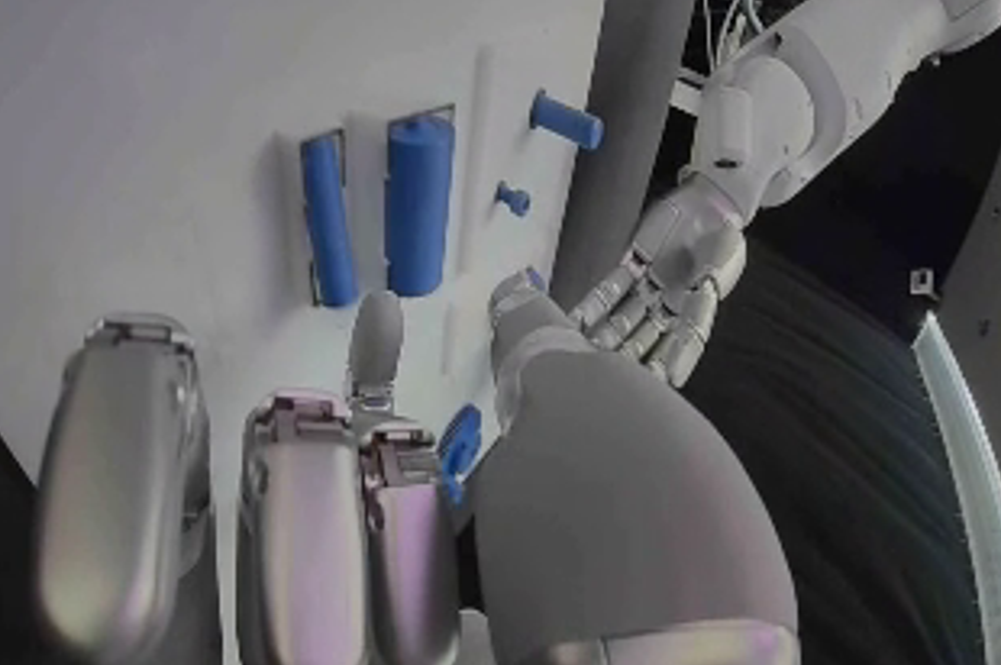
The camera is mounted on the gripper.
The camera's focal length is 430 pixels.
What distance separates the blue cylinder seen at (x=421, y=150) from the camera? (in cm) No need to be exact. 15 cm.
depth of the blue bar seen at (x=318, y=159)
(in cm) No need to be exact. 13 cm.
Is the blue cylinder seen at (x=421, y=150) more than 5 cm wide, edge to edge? Nope.
